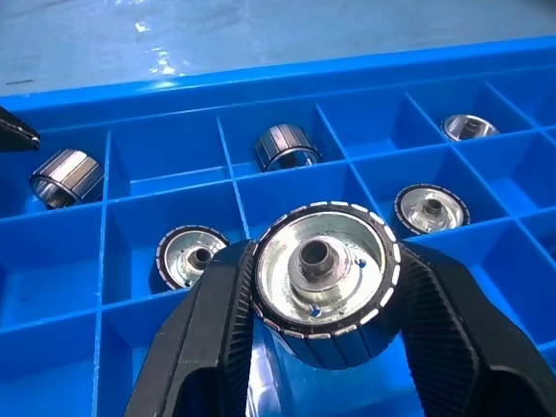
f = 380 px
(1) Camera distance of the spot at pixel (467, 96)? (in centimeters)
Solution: 23.4 centimeters
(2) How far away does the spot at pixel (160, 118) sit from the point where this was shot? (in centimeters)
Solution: 18.9 centimeters
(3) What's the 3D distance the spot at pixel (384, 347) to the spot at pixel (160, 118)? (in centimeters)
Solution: 15.2 centimeters
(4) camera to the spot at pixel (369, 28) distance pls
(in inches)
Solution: 15.6 inches
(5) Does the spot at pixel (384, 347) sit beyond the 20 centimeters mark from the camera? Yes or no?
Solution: no
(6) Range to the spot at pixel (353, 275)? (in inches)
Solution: 3.3 inches
